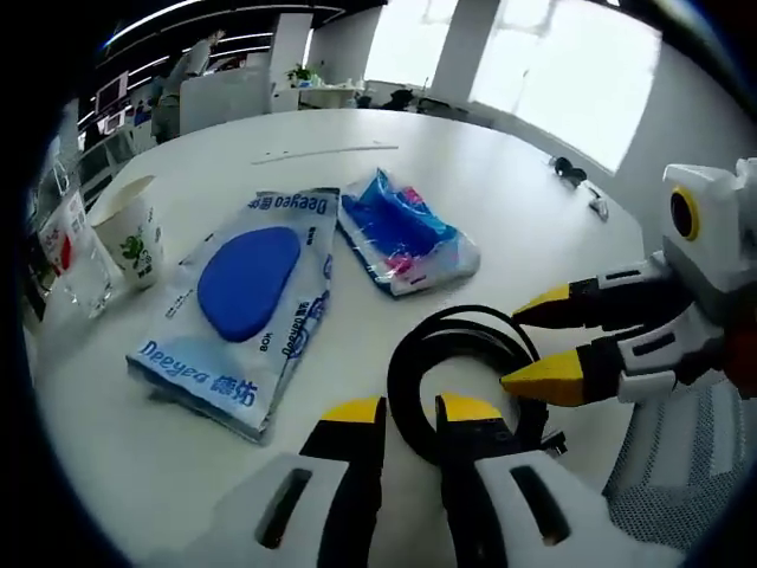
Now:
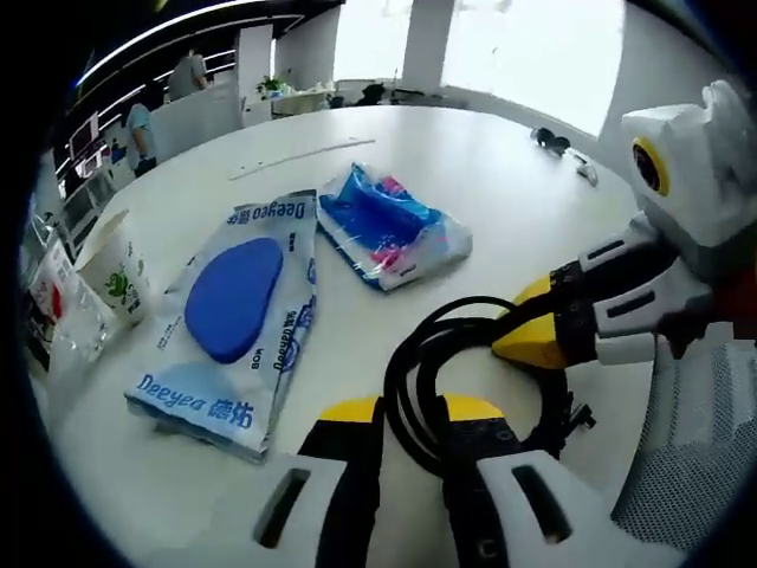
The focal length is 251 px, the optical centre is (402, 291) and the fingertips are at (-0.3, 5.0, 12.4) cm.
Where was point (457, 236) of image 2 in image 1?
[468, 253]
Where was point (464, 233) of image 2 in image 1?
[474, 252]
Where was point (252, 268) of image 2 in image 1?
[269, 254]
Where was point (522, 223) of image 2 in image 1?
[529, 248]
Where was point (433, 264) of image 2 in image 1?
[442, 277]
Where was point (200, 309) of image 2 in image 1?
[213, 286]
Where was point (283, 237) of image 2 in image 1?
[302, 229]
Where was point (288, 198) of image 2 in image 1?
[311, 192]
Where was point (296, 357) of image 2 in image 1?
[304, 346]
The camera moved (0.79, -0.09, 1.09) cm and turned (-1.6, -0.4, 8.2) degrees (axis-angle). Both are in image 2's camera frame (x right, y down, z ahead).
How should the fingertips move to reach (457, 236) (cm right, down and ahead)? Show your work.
Match in image 1: (468, 253)
Lens distortion: small
Without the rotation = (468, 253) rotated by (1.6, 0.4, -8.2) degrees = (464, 237)
Shift in x = 464 - 457 = 7 px, too small to triangulate
Depth ≈ 19.0 cm
Right of the camera ≈ 4.3 cm
Down from the camera ≈ -4.3 cm
From the fingertips = (right, down, depth) - fingertips = (4.3, -4.3, 19.0) - (-0.3, 5.0, 12.4) = (4.6, -9.3, 6.6) cm
Between the fingers? no
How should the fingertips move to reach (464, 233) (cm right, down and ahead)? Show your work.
Match in image 1: (474, 252)
Lens distortion: small
Without the rotation = (474, 252) rotated by (1.6, 0.4, -8.2) degrees = (469, 235)
Shift in x = 469 - 464 = 5 px, too small to triangulate
Depth ≈ 19.6 cm
Right of the camera ≈ 5.0 cm
Down from the camera ≈ -4.7 cm
From the fingertips = (right, down, depth) - fingertips = (5.0, -4.7, 19.6) - (-0.3, 5.0, 12.4) = (5.3, -9.7, 7.2) cm
Between the fingers? no
